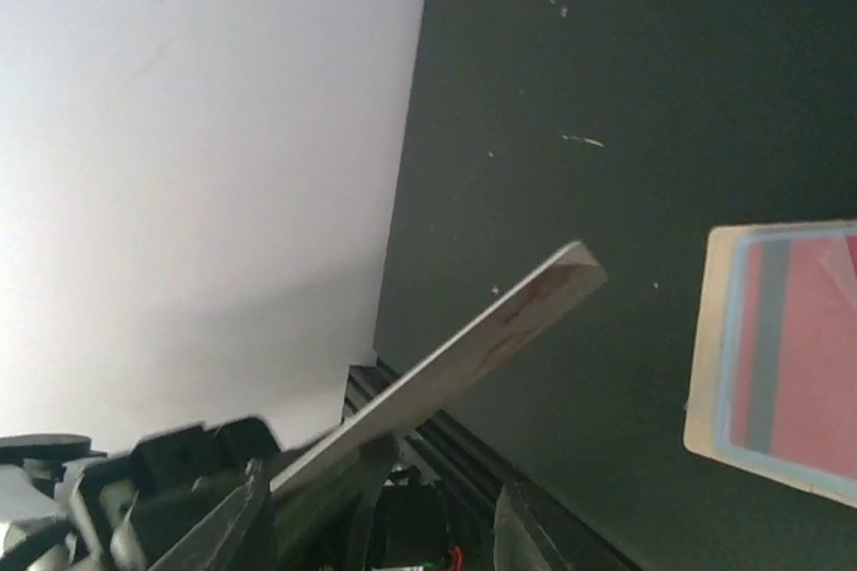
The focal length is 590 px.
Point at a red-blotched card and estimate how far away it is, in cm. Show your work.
Position in the image: (771, 413)
Edges: (770, 227), (770, 476)
Apparent size = 476 - 227 = 249 px
Real size: about 10.2 cm
Depth = focal length * real size / apparent size = 590 * 10.2 / 249 = 24.2 cm
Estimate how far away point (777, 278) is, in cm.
23.5
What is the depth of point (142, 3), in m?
0.620
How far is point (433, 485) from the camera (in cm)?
47.5
